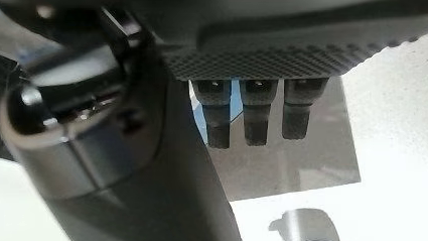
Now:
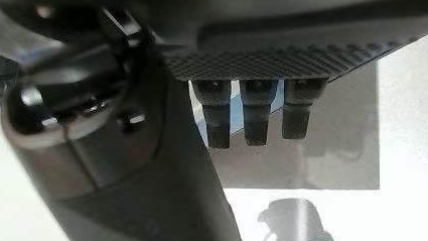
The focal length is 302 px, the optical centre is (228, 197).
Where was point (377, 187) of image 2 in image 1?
[358, 179]
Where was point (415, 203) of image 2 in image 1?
[396, 188]
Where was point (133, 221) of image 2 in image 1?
on the gripper
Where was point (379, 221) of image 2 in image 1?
[365, 211]
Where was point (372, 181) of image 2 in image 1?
[352, 174]
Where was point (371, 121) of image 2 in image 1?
[342, 119]
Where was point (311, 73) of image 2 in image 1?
on the gripper
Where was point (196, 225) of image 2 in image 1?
on the gripper
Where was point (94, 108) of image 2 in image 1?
on the gripper
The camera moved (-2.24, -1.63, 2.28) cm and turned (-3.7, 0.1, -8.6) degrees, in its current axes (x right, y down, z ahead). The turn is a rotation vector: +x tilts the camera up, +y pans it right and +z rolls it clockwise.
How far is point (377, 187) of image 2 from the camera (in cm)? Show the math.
In image 1: (358, 179)
Lens distortion: small
Without the rotation = (358, 179) rotated by (3.7, -0.1, 8.6) degrees = (361, 179)
Shift in x = 361 - 377 = -16 px
Pixels from centre = 361 - 228 = 133 px
Depth = (focal length × move right - pixels from centre × move ahead) / shift = (302 × (-2.24) - 133 × 2.28) / (-16) = (-676.48 - 303.24) / (-16) = -979.72 / (-16) = 61.2 cm
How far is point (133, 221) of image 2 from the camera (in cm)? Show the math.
In image 1: it moves with the camera, so can't triangulate
Depth by eye ≈ 5.8 cm
